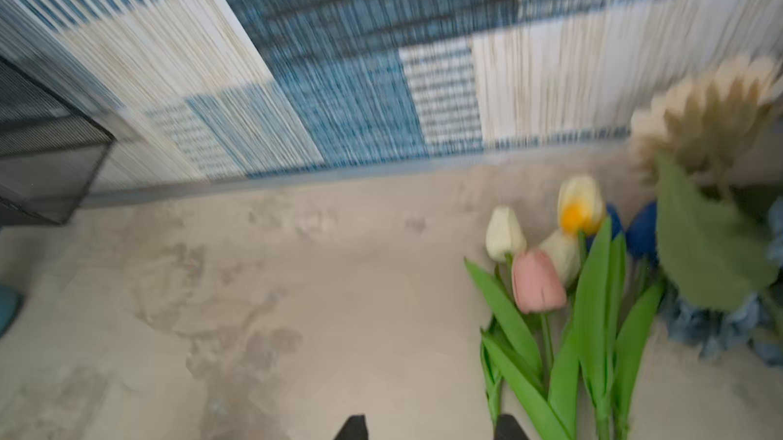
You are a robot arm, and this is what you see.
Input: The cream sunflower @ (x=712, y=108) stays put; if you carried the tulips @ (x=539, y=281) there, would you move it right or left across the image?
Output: Right
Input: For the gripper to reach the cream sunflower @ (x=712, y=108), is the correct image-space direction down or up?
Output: Up
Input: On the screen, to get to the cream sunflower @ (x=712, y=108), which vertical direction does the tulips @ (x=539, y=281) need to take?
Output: Up
